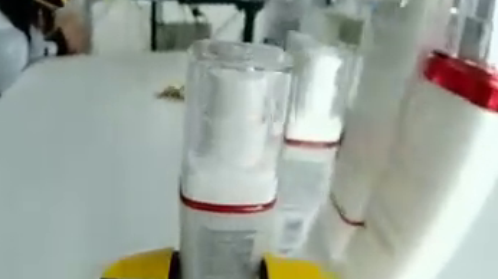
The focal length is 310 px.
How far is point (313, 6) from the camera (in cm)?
373.2
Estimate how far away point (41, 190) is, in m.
0.190
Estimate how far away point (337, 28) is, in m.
3.330
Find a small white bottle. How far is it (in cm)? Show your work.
Location: (218, 174)
Edge pixels: (182, 180), (277, 188)
Apparent size = √((277 - 182)² + (188 - 180)²) = 95 px
Physical size ≈ 2.9 cm
Depth = focal length × physical size / apparent size = 310 × 2.9 / 95 = 9.5 cm
